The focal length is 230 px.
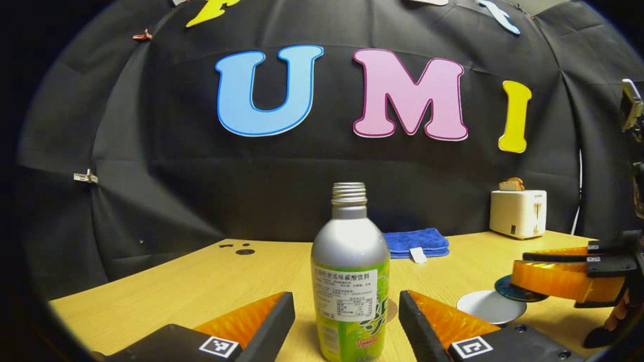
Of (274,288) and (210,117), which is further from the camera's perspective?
(210,117)

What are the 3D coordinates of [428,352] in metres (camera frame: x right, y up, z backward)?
(0.048, -0.093, -0.067)

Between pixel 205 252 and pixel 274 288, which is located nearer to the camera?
pixel 274 288

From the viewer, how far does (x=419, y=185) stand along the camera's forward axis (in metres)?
0.601

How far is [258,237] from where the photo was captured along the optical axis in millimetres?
628

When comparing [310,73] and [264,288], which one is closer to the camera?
[264,288]

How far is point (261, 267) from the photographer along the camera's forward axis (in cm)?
44.6

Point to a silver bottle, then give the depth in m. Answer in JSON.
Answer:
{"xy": [348, 286], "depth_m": 0.140}

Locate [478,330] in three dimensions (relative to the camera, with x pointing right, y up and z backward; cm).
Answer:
(7.8, -8.8, -6.8)

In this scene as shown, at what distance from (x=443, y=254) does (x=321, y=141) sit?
1.479 ft

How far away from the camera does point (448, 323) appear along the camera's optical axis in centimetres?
8.5

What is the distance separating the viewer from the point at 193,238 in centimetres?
60.7

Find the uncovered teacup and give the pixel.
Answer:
[487,305]

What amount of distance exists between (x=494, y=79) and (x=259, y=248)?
1.021 metres

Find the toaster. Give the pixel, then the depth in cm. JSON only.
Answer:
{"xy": [518, 213], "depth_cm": 51.6}

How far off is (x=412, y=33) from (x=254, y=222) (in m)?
0.829

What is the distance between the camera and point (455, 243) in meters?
0.549

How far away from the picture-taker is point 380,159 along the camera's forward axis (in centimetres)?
58.7

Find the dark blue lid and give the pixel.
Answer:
(514, 290)

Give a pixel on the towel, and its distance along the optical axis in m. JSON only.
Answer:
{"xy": [416, 242], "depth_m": 0.524}

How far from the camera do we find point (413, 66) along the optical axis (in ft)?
1.786

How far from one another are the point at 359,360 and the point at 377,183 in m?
0.511
